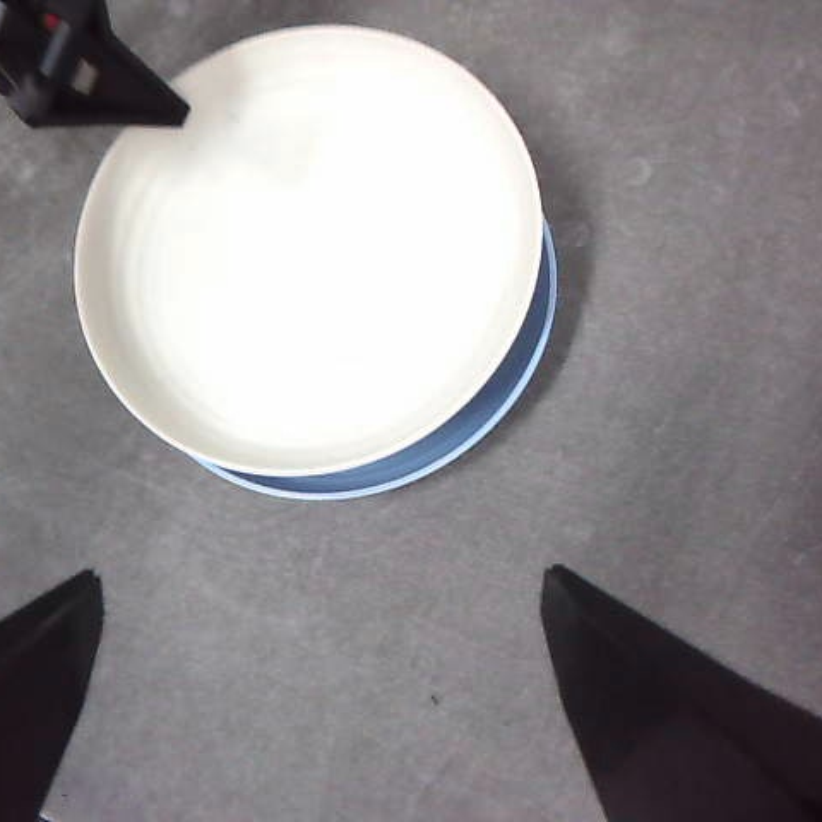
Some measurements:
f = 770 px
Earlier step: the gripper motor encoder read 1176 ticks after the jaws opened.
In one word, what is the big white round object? Plate
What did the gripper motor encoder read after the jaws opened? It read 1176 ticks.
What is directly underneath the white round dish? A blue round dish
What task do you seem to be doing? Stacking or unstacking dishes
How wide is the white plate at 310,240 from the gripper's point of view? The physical width of the white plate at 310,240 comes out to 0.201 meters.
